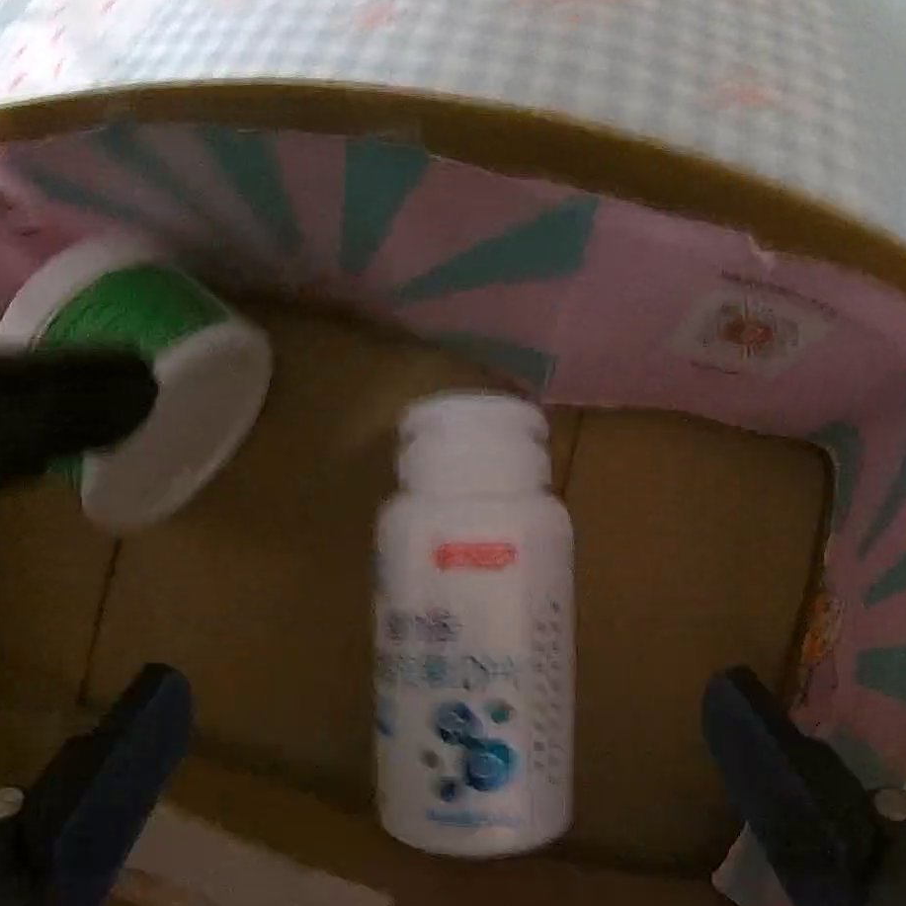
More than 100 millimetres wide: is that true of the small white bottle at (476, 535)? (yes/no)
Answer:
No
What's the distance from my viewpoint to the small white bottle at (476, 535)? Answer in mm.
Answer:
130 millimetres
